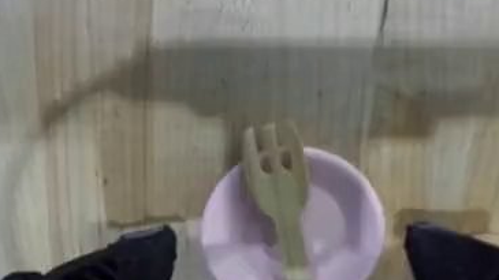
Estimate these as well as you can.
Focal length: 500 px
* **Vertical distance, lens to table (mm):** 212
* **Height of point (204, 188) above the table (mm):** 0
